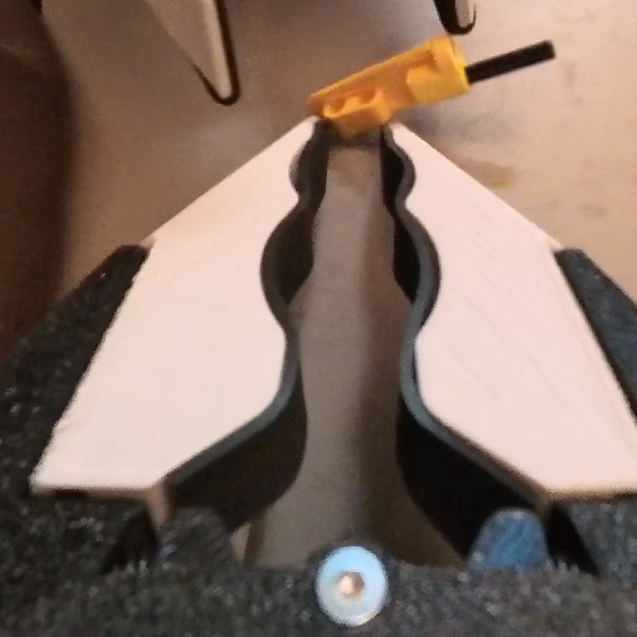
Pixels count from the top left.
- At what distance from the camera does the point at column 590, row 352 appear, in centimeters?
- 7.9 cm.
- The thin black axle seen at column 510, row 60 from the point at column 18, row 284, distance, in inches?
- 5.0 in.
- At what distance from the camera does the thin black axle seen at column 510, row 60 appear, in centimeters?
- 13.2 cm.
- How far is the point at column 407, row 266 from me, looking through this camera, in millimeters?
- 109 mm.
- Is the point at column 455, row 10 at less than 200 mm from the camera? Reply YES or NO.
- YES.
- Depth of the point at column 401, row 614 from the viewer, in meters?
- 0.056 m.
